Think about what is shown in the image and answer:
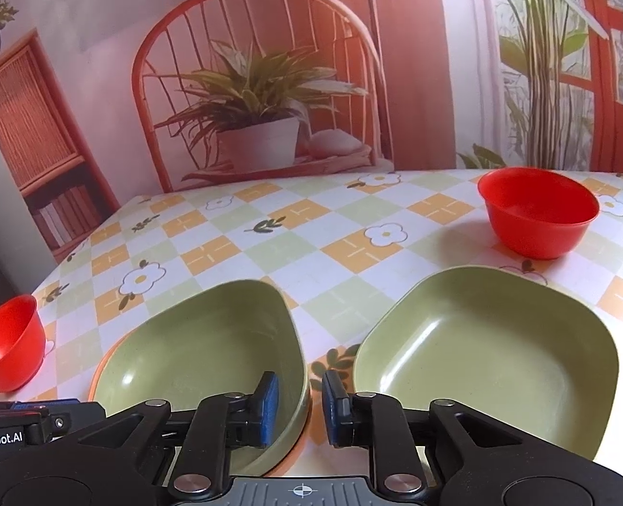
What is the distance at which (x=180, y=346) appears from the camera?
0.198 meters

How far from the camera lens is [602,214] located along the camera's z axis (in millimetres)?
311

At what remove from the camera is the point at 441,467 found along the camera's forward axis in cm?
6.6

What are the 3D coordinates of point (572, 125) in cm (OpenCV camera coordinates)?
(47.2, -24.7, 49.4)

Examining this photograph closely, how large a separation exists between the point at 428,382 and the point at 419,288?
6.2 cm

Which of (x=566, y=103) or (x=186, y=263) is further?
(x=566, y=103)

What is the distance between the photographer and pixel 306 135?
593 millimetres

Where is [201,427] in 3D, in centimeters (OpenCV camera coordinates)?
(-2.5, 3.9, 7.2)

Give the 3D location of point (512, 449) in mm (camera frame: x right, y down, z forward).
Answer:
(42, 39, 57)

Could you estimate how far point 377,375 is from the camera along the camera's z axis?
19.8cm

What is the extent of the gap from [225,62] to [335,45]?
0.173 meters

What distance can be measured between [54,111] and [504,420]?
785 mm

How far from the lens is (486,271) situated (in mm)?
227

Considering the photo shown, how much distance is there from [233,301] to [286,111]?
0.454 meters

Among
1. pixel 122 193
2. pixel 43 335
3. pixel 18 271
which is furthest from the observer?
pixel 18 271

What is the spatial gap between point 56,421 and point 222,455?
0.150m

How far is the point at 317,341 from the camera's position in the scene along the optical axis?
247 millimetres

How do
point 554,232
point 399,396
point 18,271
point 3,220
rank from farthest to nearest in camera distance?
point 18,271 → point 3,220 → point 554,232 → point 399,396

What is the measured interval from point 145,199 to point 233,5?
0.376m

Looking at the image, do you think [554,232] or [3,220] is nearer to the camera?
[554,232]

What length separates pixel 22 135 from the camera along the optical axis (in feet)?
1.723

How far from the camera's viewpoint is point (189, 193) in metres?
0.565

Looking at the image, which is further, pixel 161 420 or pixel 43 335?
pixel 43 335
